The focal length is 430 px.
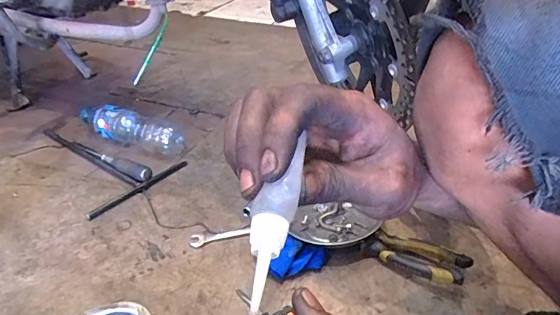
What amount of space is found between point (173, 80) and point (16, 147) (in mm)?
407

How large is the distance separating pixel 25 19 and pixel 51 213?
0.37 meters

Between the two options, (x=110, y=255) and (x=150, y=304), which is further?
(x=110, y=255)

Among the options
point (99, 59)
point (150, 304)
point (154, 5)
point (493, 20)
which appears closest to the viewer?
point (493, 20)

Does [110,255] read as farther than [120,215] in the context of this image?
No

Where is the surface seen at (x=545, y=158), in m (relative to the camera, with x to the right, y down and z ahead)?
(0.111, 0.000, 0.180)

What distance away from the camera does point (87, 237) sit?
0.62 meters

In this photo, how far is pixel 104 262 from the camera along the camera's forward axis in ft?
1.90

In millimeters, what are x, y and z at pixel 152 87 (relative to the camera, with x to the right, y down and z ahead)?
(-317, -172, 1068)

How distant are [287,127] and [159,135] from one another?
0.62 meters

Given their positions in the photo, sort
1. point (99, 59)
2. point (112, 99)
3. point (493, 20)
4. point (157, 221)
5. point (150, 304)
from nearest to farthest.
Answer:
point (493, 20) < point (150, 304) < point (157, 221) < point (112, 99) < point (99, 59)

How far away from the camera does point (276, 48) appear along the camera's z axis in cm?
134.8

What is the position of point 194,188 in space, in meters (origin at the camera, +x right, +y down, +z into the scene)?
(-0.141, 0.051, 0.711)

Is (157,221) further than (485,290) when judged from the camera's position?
Yes

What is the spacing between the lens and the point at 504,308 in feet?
1.73

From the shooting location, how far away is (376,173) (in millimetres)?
221

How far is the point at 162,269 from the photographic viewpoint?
0.57 metres

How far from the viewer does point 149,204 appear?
0.68 m

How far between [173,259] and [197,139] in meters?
0.32

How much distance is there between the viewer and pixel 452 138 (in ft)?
0.67

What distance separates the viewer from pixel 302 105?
0.628 feet

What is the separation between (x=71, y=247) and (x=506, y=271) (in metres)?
0.59

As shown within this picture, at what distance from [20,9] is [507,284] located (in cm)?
87.6
